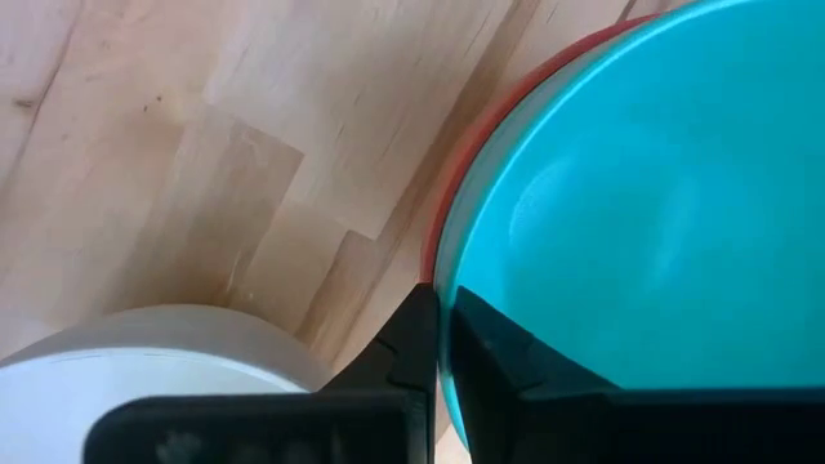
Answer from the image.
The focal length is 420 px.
The along-axis distance from the fingertips to the light blue bowl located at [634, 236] works out to 38 mm.
The lateral shift required before the jaws line up with the light blue bowl is 67 mm right.
In the eye-in-hand camera, the up/down gap between the gripper's aim and the light blue bowl is 3 mm up.
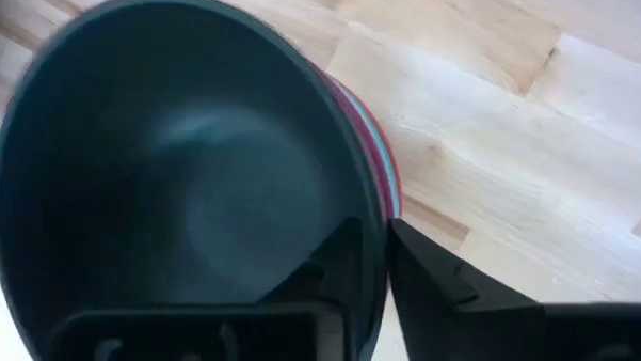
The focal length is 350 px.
The along-axis distance from the fingertips to the black bowl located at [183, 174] works out to 56 mm.
The lateral shift required before the jaws line up with the black bowl is 85 mm left.
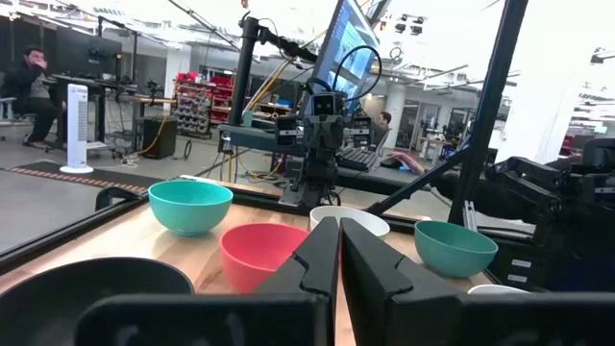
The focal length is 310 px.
The along-axis distance from the fingertips to the black bowl located at [43, 304] works out to 111 mm.
The lateral shift required before the jaws line up with the black bowl located at [43, 304] is 236 mm left.
